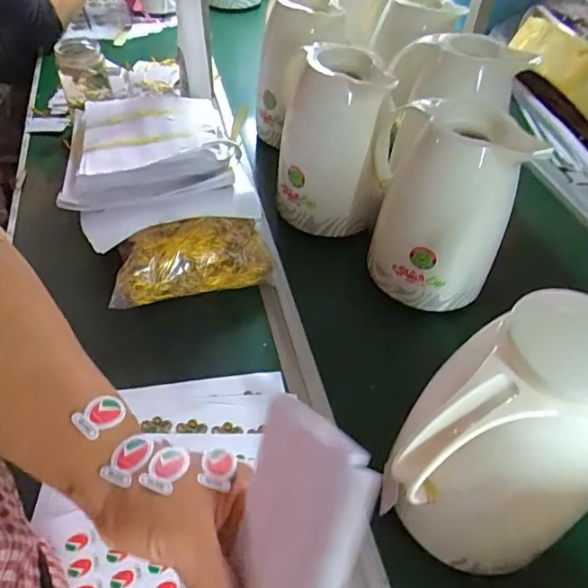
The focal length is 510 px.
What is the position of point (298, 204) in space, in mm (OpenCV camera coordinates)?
(7, -129, 730)

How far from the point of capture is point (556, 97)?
36.39 inches

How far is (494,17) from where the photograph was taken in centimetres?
122.8

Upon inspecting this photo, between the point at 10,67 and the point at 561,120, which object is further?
the point at 10,67

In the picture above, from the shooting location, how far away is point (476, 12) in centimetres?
119.2

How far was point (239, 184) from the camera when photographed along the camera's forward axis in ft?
2.274

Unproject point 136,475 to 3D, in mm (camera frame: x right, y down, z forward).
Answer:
(-81, 93, 260)

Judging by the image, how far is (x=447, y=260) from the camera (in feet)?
2.030

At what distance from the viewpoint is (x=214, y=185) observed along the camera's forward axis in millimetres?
656

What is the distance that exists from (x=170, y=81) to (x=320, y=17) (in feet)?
1.312

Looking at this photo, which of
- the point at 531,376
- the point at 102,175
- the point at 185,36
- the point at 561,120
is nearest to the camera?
the point at 531,376

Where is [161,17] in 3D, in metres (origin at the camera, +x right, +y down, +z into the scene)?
(-0.323, -0.673, 1.237)

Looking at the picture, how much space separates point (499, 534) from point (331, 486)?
28.7cm

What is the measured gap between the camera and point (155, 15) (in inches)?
48.75

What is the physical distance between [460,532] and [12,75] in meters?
1.324

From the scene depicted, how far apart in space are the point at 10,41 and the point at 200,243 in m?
0.883

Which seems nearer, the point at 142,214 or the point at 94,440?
the point at 94,440

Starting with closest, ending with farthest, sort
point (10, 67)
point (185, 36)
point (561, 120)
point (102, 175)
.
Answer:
point (102, 175), point (185, 36), point (561, 120), point (10, 67)

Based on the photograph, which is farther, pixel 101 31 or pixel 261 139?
pixel 101 31

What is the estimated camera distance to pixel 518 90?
959mm

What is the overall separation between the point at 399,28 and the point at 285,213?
399 mm

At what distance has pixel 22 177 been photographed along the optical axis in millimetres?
817

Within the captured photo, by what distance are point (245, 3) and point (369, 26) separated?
1.845 ft
